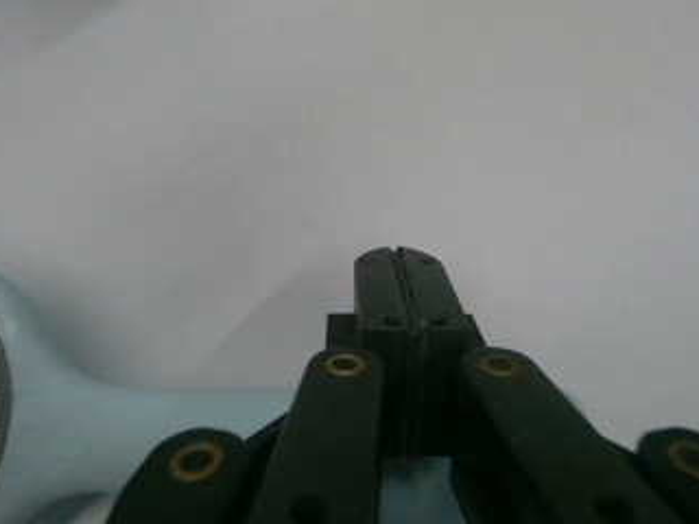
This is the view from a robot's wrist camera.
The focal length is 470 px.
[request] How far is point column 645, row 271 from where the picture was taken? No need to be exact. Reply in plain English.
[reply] In this image, the depth of point column 645, row 271 is roughly 12 centimetres.
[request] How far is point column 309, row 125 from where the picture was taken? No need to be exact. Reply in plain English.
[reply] In this image, the depth of point column 309, row 125 is roughly 15 centimetres.
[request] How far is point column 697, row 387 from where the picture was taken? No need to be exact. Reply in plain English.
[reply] In this image, the depth of point column 697, row 387 is roughly 11 centimetres.
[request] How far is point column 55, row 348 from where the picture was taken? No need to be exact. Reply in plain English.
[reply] In this image, the depth of point column 55, row 348 is roughly 10 centimetres.
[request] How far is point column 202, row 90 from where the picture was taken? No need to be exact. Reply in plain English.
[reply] In this image, the depth of point column 202, row 90 is roughly 15 centimetres.
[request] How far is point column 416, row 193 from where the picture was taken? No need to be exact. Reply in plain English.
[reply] In this image, the depth of point column 416, row 193 is roughly 13 centimetres.
